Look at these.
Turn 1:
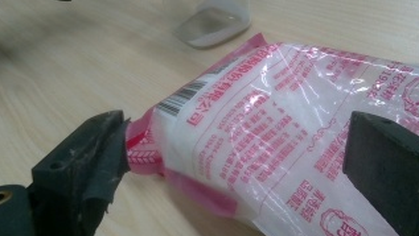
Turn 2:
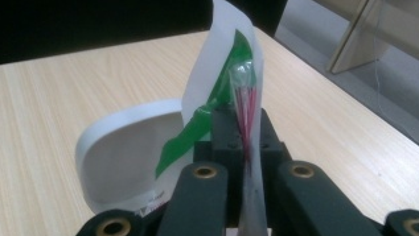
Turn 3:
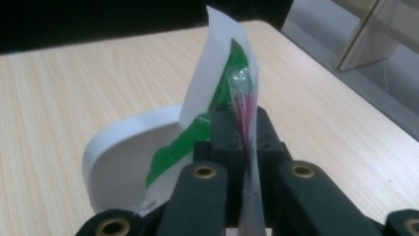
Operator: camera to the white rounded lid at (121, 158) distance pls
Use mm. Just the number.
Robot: 132
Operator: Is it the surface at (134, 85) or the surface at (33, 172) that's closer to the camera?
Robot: surface at (33, 172)
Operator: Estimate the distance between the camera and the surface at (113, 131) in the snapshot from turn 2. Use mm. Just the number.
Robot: 131
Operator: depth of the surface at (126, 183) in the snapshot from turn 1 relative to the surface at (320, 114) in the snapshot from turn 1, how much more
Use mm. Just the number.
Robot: 42
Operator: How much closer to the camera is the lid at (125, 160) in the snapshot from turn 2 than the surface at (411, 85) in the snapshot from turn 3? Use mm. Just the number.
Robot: 1657
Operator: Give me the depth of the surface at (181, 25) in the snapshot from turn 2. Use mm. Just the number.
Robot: 1040
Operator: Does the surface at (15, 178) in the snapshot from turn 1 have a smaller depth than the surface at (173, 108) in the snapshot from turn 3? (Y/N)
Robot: N
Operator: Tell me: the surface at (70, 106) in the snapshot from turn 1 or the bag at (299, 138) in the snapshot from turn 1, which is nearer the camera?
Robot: bag at (299, 138) in the snapshot from turn 1
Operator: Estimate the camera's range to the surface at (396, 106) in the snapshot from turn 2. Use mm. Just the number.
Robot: 1660
